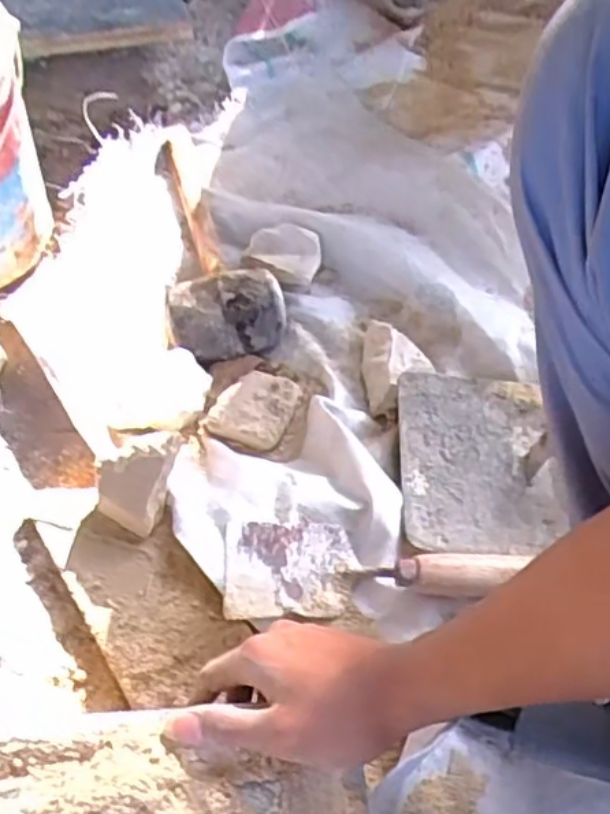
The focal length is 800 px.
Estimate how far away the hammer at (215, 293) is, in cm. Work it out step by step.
Edges: (179, 136), (212, 365)
True size across the line of sight ≈ 21.2 cm
Apparent size = √((212 − 179)² + (365 − 136)²) = 231 px
Depth = focal length × true size / apparent size = 800 × 21.2 / 231 = 73.4 cm
